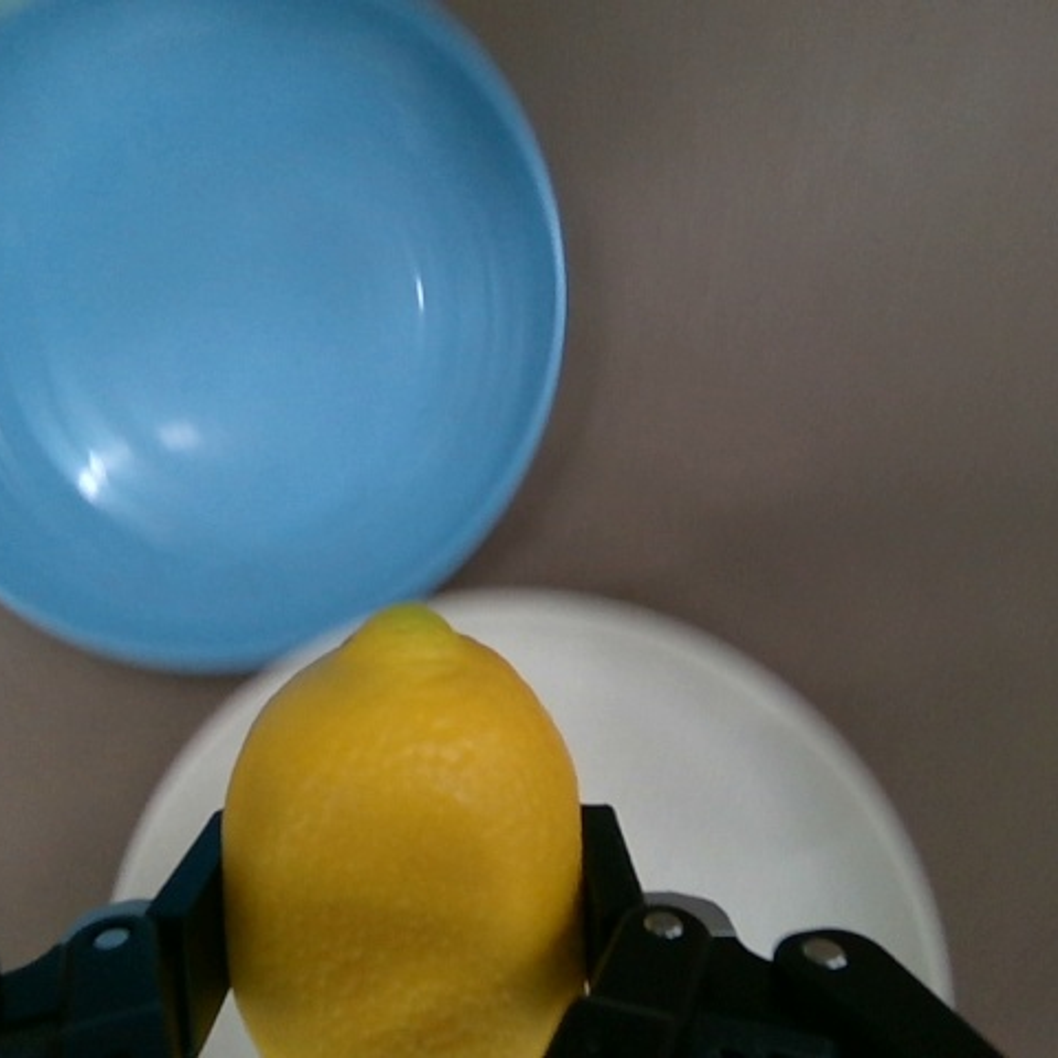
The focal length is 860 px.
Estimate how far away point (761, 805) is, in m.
0.23
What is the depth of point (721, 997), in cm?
10.4
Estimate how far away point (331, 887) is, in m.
0.13
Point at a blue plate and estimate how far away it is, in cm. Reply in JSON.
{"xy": [206, 274], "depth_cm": 24.5}
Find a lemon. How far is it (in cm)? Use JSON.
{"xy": [402, 810], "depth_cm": 12.8}
